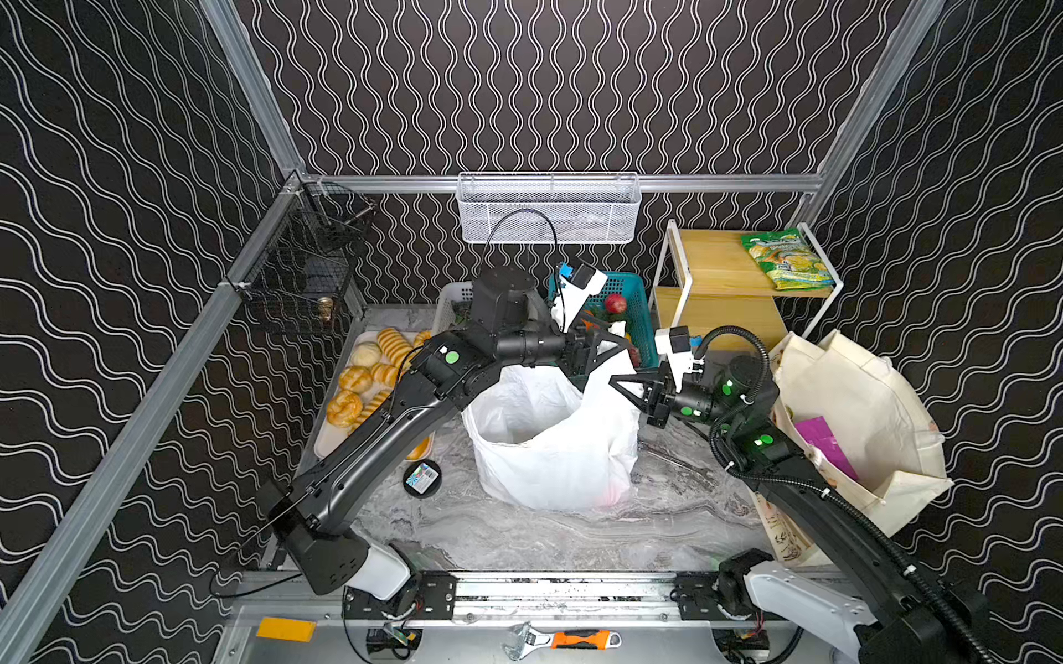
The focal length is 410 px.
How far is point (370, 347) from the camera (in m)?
1.080
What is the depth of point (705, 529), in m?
0.841
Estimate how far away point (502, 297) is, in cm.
45.6
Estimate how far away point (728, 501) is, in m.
0.877
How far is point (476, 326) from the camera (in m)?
0.488
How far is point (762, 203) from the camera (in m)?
1.010
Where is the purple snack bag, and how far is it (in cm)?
(817, 430), 81.1 cm
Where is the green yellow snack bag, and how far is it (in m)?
(790, 264), 0.801 m
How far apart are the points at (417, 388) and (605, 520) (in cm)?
57.4
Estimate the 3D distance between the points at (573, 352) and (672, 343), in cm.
16.5
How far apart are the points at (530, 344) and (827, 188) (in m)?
0.868
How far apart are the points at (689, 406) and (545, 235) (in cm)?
50.5
